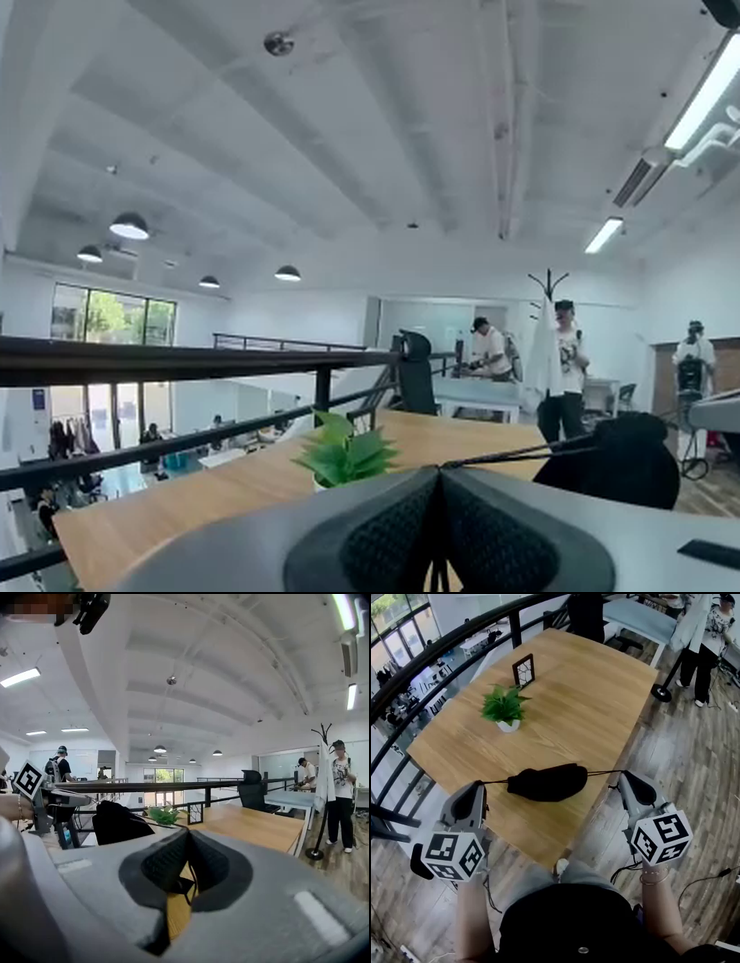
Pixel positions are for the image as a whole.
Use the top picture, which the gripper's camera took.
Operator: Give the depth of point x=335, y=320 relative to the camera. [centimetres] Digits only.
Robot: 595.0
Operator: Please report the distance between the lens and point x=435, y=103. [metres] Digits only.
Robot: 2.652
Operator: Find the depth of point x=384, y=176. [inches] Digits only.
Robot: 169.8
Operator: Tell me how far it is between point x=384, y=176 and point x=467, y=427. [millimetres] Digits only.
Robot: 4172
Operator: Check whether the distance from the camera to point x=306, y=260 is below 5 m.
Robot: nope
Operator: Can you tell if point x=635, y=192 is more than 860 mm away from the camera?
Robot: yep
